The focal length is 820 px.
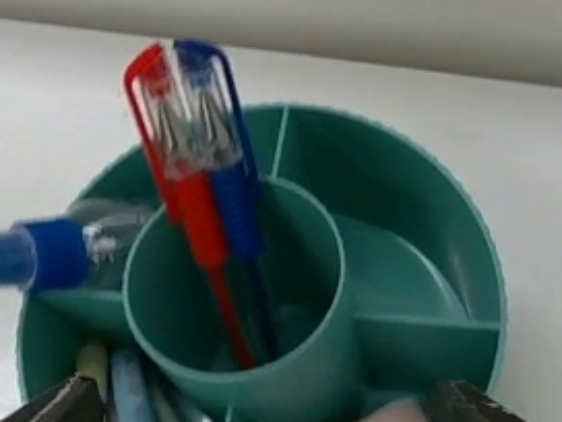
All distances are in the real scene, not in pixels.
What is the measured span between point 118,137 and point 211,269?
0.192 metres

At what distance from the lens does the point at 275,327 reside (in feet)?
0.796

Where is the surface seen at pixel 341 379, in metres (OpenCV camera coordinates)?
(0.018, 0.051, 0.242)

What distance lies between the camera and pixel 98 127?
1.339 ft

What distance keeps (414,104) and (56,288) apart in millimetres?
203

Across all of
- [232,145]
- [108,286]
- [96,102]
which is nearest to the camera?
[232,145]

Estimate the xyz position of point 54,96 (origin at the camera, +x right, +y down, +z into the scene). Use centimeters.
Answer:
(-11.7, -5.9, 42.3)

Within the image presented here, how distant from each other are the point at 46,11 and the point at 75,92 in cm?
6.0

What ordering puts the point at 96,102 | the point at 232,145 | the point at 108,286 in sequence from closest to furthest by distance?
the point at 232,145 < the point at 108,286 < the point at 96,102

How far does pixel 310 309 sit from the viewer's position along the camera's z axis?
26.7cm

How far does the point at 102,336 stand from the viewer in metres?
0.267

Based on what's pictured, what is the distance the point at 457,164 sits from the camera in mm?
364

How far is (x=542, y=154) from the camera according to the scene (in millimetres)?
360

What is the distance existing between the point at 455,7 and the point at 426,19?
0.016 m

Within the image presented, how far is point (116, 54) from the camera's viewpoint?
431 mm

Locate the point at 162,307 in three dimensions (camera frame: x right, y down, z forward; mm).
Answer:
(-35, 28, 237)

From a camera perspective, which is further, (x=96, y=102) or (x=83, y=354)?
(x=96, y=102)

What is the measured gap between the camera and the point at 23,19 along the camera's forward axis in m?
0.464

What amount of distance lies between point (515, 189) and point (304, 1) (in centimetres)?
13.0

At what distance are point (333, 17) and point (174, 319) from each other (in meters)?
0.202

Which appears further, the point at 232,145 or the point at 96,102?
the point at 96,102

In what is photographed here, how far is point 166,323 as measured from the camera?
0.779 feet
